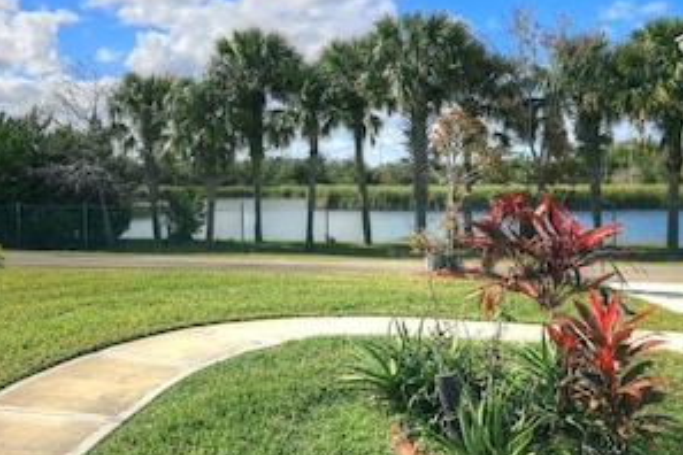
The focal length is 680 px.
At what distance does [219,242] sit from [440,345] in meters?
20.1

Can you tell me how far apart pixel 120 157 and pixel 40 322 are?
57.8ft

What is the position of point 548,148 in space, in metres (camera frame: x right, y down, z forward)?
(6.01, -2.48, 21.89)

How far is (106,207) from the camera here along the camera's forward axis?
916 inches

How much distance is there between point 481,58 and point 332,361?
16.9 meters

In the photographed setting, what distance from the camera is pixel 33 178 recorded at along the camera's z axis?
23.0m

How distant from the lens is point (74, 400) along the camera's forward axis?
4700 mm

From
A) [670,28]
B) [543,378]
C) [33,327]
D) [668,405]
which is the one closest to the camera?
[543,378]

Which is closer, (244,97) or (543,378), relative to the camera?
(543,378)

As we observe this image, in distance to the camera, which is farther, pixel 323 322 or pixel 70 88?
pixel 70 88

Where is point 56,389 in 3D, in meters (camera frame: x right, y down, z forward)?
(-2.16, 1.24, 4.92)

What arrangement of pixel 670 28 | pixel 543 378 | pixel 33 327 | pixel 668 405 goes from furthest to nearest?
pixel 670 28, pixel 33 327, pixel 668 405, pixel 543 378

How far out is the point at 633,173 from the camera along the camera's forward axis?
1058 inches

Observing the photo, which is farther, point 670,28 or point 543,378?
point 670,28

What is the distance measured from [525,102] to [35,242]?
1682 cm

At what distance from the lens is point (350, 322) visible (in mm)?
7961

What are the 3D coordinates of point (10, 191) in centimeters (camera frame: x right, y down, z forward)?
(-1195, -124, 2264)

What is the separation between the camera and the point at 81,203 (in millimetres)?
23268

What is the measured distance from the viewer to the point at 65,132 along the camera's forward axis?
23.7 metres

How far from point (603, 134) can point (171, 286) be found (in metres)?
16.1

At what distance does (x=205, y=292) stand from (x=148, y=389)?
4.86 meters

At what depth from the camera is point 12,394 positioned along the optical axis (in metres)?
4.76

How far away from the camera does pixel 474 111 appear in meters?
21.5
